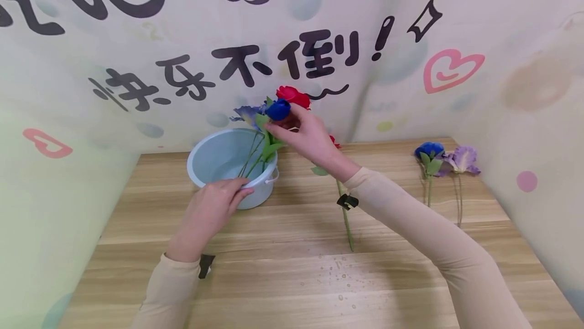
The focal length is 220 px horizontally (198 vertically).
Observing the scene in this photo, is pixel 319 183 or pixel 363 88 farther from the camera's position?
pixel 319 183

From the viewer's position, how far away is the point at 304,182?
63.2 centimetres

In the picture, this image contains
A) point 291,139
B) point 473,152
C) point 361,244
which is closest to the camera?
point 291,139

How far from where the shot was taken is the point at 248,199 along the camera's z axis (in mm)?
561

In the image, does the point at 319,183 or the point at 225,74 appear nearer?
the point at 225,74

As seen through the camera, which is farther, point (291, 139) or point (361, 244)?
point (361, 244)

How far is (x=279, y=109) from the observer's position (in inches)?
13.74

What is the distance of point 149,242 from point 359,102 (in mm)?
639

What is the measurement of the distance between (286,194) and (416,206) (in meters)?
0.35

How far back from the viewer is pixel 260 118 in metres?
0.47

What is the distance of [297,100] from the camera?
41.0cm

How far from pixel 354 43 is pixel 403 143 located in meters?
0.44

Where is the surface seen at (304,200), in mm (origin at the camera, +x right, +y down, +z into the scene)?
(32, 107, 591)

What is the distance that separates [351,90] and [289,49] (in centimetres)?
18.4

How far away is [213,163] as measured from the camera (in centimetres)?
54.5

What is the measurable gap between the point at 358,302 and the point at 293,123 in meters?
0.41

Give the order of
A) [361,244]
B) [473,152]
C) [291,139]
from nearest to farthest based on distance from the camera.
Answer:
[291,139], [361,244], [473,152]

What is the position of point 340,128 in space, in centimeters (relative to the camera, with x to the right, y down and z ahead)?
(14.1, -11.6, 64.1)

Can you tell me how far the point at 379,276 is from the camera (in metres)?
0.47

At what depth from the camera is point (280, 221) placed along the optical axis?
1.811 ft

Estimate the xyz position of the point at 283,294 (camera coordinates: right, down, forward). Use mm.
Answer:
(-20, 297, 452)

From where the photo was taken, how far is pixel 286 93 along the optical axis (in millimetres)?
421

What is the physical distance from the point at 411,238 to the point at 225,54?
48.2 cm
